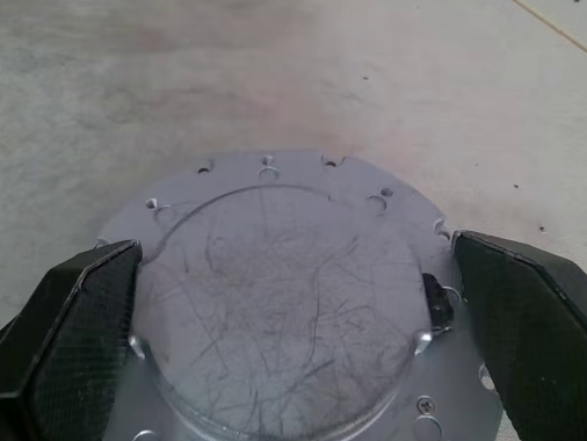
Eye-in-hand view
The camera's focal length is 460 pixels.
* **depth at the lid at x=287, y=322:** 9 cm
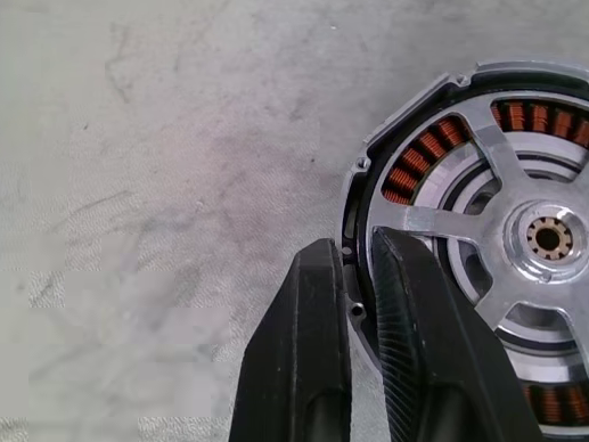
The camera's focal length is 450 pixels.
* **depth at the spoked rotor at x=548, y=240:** 10 cm
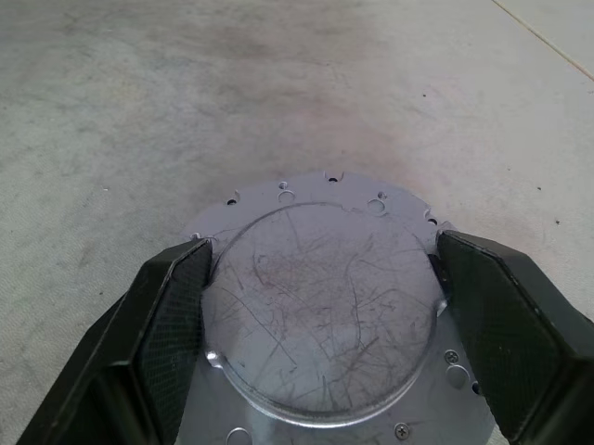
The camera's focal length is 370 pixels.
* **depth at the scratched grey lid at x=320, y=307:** 9 cm
